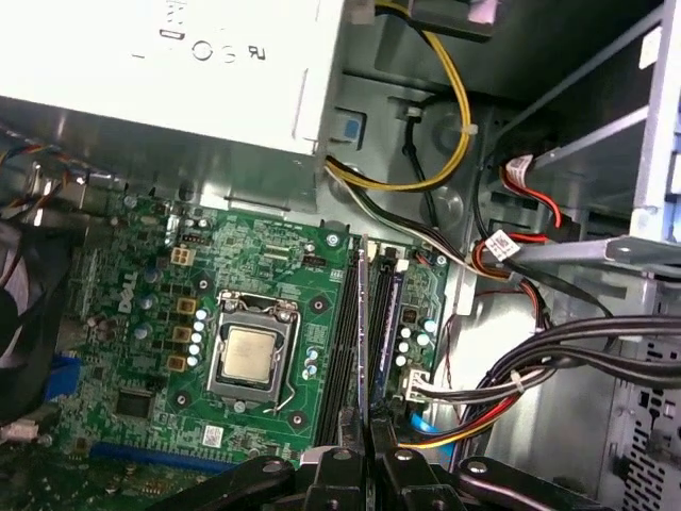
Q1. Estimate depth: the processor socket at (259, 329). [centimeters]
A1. It's roughly 26.7 centimeters from the lens.

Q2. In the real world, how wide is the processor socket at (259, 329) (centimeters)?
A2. Looks like 4.8 centimeters.

